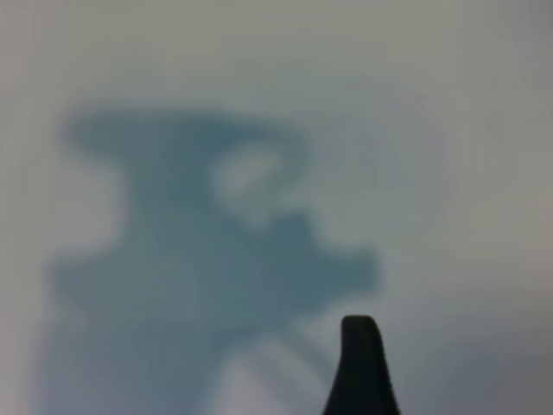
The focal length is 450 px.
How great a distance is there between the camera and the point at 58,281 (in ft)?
0.693

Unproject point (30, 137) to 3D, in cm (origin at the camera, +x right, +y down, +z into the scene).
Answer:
(-12.5, -2.9, 22.3)

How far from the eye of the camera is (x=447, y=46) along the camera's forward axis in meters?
0.231

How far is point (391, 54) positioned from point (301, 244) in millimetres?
108

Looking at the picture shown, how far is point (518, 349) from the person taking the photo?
201 mm

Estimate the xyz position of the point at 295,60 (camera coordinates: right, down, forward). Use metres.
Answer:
(0.007, -0.070, 0.231)

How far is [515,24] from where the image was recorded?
23.4 cm

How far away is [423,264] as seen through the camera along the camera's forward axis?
0.684ft

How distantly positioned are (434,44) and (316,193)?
100 millimetres

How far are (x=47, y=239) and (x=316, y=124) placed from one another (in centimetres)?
14.1

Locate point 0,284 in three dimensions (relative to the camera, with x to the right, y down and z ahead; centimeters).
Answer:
(-13.2, 4.1, 21.1)

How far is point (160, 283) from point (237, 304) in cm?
3.8

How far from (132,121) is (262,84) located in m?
0.068

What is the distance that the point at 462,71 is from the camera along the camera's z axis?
0.749 feet

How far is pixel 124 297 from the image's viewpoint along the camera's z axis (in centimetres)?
21.0

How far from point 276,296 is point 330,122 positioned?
8.9 cm

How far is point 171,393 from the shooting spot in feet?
0.661

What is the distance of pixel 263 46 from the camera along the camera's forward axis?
23.2 centimetres
